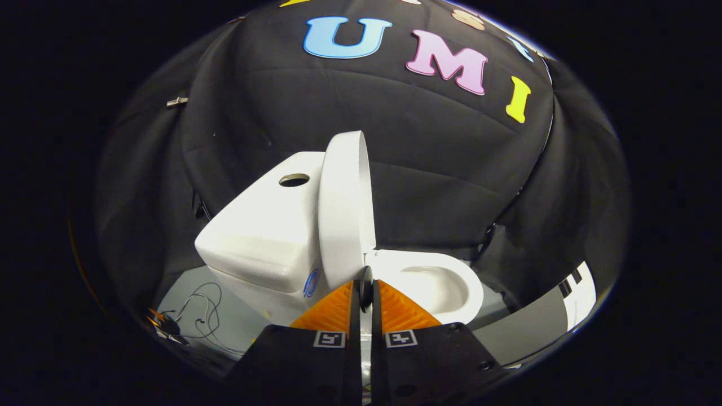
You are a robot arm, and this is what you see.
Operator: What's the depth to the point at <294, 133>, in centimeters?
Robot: Around 56.5 cm.
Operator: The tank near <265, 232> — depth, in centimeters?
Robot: Around 15.1 cm.
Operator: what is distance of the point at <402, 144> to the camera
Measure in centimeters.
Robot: Around 63.0 cm.
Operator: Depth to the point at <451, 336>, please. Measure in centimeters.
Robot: Around 5.6 cm.
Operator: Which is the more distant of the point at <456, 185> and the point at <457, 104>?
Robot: The point at <456, 185>.
